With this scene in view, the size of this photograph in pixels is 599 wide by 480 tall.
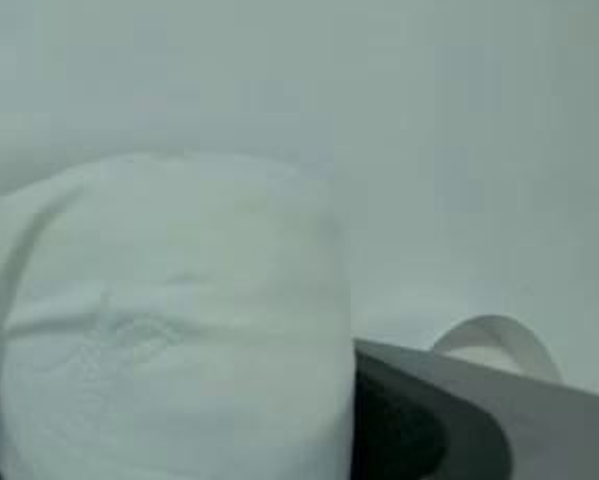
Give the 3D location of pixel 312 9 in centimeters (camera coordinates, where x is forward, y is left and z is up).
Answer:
(34.6, -3.6, 28.2)

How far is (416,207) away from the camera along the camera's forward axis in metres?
0.39

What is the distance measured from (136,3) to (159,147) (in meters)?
0.20

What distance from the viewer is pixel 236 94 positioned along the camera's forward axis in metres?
0.32

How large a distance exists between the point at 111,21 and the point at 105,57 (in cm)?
5.3

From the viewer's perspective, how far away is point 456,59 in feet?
1.32

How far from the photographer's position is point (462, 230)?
406mm

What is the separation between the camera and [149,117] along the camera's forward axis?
0.30 meters

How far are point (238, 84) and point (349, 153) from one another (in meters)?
0.15

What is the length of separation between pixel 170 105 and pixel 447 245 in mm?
364

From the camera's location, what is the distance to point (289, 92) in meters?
0.34

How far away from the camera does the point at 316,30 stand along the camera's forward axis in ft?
1.14

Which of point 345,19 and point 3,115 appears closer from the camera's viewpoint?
point 3,115

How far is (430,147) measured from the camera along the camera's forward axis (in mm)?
391

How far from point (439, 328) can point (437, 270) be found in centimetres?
7.0

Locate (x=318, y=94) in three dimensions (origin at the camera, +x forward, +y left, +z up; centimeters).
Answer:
(35.0, -2.9, 16.3)

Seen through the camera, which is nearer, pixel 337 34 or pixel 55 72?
pixel 55 72

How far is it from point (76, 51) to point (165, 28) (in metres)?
0.12

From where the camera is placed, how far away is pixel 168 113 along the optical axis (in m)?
0.30

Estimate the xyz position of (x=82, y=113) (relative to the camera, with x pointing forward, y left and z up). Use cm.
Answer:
(27.6, 23.7, 14.1)
